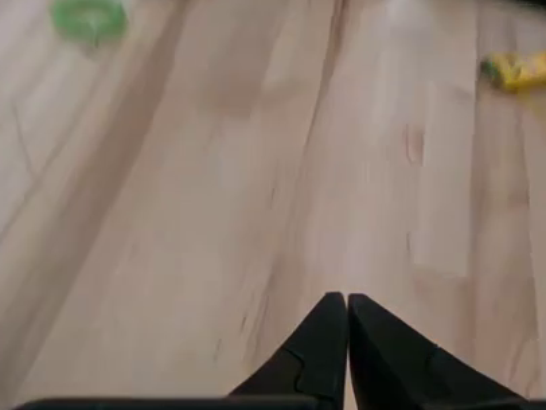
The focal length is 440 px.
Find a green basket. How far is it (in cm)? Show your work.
Pixel: (90, 19)
Opposite edges: (53, 20), (125, 20)
Apparent span = 125 - 53 = 72 px
Physical span: about 5.4 cm
Distance = focal length * physical span / apparent span = 440 * 5.4 / 72 = 33.0 cm
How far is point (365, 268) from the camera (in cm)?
29.2
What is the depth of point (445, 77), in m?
0.396
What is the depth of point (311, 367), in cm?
6.8
